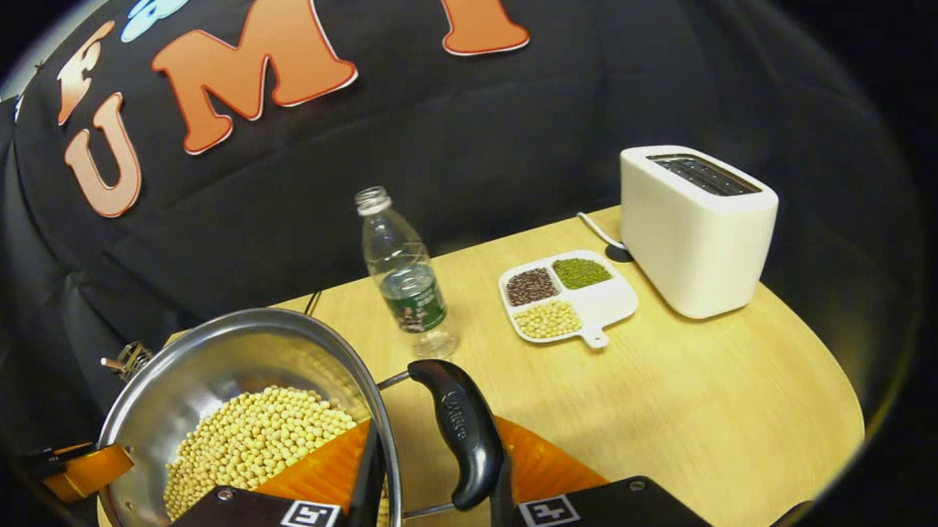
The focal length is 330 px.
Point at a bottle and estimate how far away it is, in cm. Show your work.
Location: (397, 258)
Edge pixels: (376, 283), (430, 264)
Size in pixels = √((430 - 376)² + (283 - 264)²) = 57 px
Real size ≈ 5.7 cm
Depth = focal length × real size / size in pixels = 330 × 5.7 / 57 = 33.0 cm
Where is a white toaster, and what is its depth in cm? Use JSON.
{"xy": [697, 207], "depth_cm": 21.1}
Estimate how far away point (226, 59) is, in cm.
37.1
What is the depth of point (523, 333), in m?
0.360
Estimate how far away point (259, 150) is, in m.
0.493
